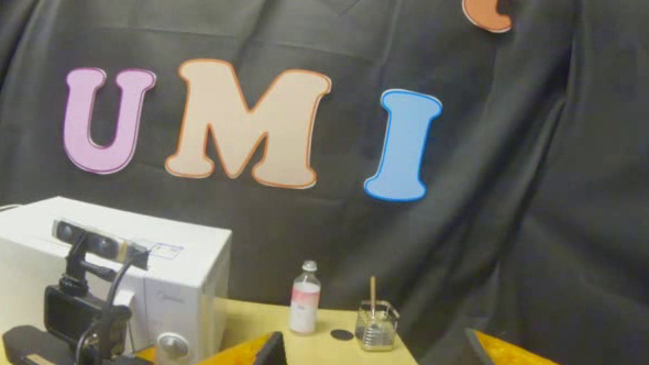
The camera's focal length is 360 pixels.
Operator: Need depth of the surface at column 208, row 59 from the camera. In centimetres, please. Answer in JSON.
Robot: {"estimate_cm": 80.6}
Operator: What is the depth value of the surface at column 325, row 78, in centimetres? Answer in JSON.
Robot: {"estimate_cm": 83.8}
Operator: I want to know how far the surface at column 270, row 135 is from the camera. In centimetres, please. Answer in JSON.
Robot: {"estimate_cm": 83.8}
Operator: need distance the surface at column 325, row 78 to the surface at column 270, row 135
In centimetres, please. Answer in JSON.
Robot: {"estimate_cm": 20.8}
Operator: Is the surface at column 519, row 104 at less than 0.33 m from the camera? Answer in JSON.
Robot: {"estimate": false}
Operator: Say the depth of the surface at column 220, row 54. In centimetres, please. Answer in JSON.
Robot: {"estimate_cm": 80.8}
